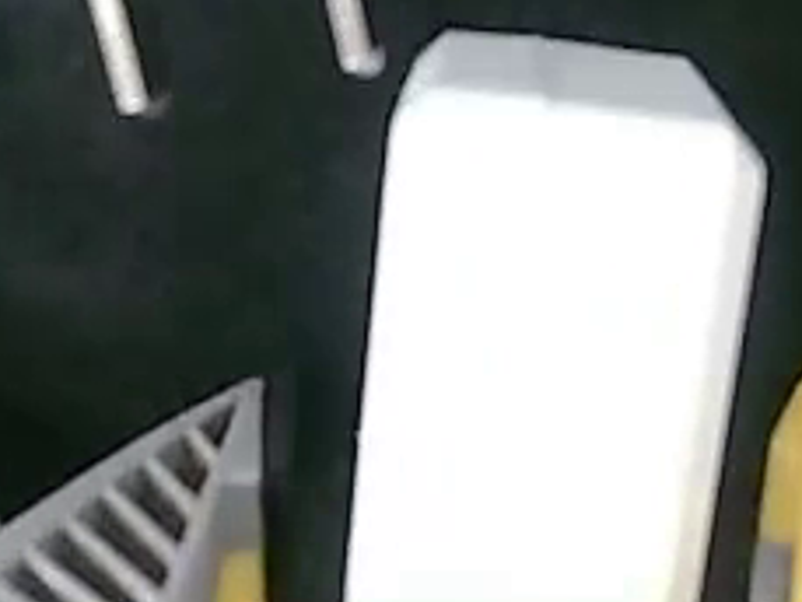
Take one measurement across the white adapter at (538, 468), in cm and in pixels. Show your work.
Actual size ~ 2.1 cm
Edge pixels: (357, 449), (712, 488)
Size in pixels = sqrt((712 - 357)**2 + (488 - 449)**2) = 357 px
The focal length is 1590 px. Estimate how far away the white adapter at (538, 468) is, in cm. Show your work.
Distance from the camera = focal length * actual size / size in pixels = 1590 * 2.1 / 357 = 9.4 cm
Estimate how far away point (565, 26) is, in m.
0.112
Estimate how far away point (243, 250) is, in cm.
11.7
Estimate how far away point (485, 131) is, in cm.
8.9
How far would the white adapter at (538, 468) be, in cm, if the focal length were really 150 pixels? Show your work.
Distance from the camera = focal length * actual size / size in pixels = 150 * 2.1 / 357 = 0.9 cm
